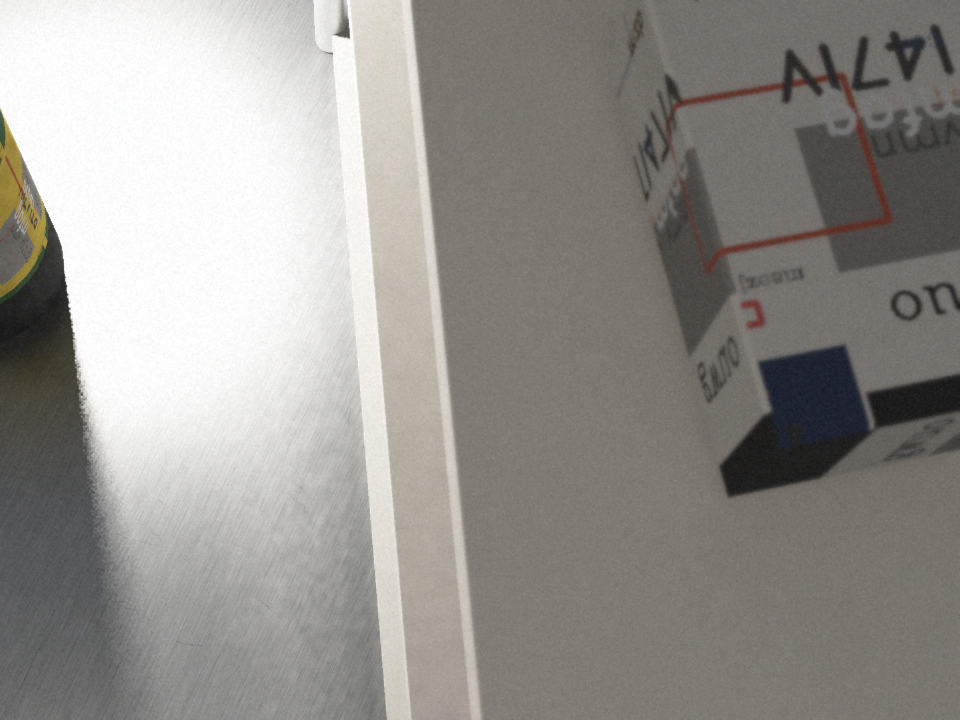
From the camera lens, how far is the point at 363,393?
0.702 m

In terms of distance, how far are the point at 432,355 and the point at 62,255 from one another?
1.028 feet

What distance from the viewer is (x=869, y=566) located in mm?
230

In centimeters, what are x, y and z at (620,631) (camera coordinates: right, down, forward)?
(2.0, 3.8, 22.4)

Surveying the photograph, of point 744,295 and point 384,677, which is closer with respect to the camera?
point 744,295

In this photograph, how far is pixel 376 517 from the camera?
685 mm

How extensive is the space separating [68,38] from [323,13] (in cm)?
12.8

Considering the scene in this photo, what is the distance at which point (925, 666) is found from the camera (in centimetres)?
22.6

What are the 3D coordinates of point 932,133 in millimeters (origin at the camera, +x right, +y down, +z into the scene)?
(62, -31, 220)

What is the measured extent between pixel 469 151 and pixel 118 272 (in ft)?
1.680

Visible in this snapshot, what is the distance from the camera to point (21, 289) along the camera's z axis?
2.244ft

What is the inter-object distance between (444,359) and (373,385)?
18.44 inches

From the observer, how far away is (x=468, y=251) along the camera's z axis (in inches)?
9.46

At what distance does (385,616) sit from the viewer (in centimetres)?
67.2

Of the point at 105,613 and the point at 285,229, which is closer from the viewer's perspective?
the point at 105,613

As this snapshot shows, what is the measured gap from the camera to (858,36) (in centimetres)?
22.4

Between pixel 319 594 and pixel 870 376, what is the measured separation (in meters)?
0.508

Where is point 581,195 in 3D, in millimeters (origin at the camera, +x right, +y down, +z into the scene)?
(16, -25, 245)

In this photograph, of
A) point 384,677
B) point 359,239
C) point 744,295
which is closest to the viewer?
point 744,295

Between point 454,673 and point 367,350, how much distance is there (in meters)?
0.283

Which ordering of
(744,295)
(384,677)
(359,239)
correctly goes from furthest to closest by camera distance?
1. (359,239)
2. (384,677)
3. (744,295)

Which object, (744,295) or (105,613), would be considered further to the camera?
(105,613)

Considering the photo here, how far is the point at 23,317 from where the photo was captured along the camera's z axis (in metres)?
0.707
